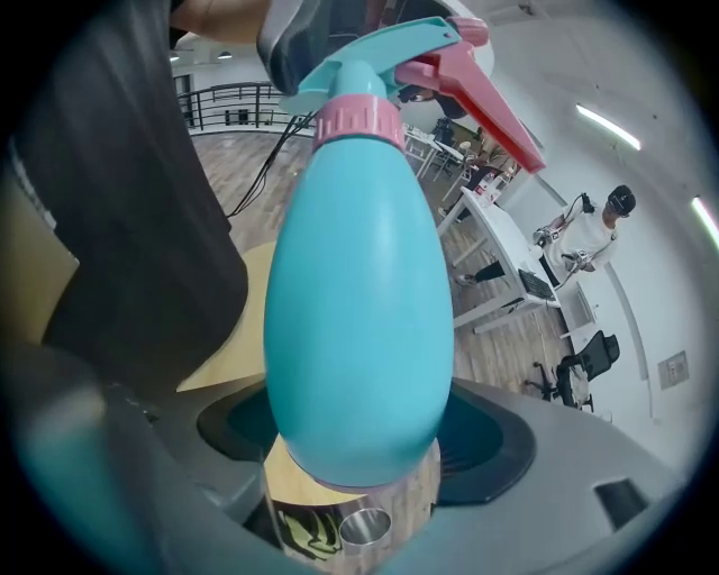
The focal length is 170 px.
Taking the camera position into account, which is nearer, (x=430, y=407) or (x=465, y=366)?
(x=430, y=407)

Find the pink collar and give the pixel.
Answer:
[358,118]

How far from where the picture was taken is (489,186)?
0.910 m

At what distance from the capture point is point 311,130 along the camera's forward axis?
3.148 metres

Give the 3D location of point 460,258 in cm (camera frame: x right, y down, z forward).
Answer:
(124.6, -31.0, 182.4)

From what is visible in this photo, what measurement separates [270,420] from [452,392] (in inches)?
6.61

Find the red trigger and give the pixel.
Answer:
(487,98)

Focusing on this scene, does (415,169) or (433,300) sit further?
(415,169)

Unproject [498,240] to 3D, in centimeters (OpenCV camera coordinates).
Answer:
(85.5, -26.3, 82.6)

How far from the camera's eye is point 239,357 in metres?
0.304

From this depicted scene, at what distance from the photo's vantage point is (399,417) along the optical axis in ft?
0.373

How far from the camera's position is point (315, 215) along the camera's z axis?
11.4 centimetres

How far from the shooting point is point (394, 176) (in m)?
0.114

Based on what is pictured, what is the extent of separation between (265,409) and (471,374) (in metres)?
1.755

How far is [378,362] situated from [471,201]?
1419 mm

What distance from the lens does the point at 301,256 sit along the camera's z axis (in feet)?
0.374

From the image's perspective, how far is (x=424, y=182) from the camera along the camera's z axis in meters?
3.040

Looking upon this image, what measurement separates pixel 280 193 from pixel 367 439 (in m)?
2.326

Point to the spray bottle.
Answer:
(360, 303)

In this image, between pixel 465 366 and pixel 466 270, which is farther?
pixel 466 270
